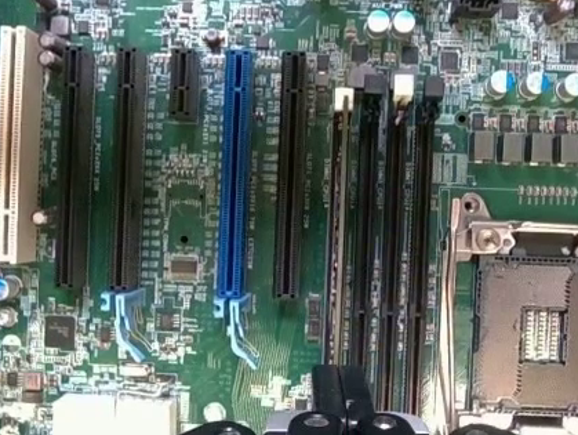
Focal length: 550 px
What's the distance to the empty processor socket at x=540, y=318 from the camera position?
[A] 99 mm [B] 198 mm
B

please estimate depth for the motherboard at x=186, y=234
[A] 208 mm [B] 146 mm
A

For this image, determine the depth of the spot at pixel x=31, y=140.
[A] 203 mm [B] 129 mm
A

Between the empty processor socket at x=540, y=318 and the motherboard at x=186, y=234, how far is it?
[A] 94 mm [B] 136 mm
B

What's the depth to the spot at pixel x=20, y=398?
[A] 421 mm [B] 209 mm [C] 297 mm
B

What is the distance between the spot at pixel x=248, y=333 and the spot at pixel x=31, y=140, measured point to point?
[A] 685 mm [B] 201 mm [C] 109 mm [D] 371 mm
C

